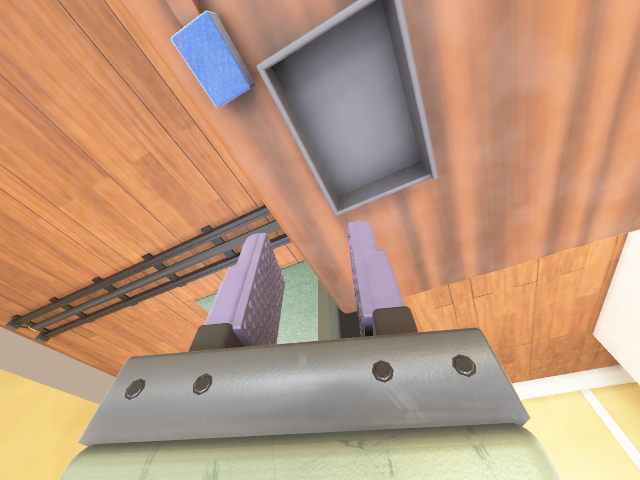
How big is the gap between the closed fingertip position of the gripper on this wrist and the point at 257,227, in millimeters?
1262

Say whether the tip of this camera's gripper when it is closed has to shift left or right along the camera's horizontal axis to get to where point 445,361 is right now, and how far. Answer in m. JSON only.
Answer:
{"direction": "right", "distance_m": 0.032}

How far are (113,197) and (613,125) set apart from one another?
163.0cm

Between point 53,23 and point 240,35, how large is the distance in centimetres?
117.8

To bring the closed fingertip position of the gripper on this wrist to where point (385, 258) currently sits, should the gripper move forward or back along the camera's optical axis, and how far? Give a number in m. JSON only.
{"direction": "back", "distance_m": 0.037}

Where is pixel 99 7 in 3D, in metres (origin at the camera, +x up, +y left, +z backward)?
(0.746, 0.707, -0.804)

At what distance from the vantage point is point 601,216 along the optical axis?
11.65 inches

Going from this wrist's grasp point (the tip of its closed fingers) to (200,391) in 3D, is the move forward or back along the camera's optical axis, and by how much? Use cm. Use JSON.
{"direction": "back", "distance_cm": 7.2}

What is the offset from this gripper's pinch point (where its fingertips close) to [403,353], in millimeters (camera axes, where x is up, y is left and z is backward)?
(-19, -23, 72)

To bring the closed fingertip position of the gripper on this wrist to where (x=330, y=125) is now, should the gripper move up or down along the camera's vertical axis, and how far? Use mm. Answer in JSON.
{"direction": "up", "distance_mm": 112}

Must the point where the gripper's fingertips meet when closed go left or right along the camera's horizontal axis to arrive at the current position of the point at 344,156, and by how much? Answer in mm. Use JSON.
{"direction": "right", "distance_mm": 27}

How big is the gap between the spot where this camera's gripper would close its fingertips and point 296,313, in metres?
1.764

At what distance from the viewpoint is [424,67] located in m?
0.204

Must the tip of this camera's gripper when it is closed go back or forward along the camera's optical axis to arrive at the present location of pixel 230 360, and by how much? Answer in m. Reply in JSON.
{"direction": "back", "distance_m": 0.067}

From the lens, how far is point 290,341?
6.709 ft

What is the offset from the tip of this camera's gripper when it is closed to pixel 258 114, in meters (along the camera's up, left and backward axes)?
(0.121, 0.052, -0.094)

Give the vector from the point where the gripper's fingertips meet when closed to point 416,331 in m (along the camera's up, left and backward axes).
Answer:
(-0.017, -0.030, 0.062)

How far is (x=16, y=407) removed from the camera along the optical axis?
92.55 inches

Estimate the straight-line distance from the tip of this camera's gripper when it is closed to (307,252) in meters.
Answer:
0.198

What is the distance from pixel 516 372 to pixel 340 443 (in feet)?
10.878
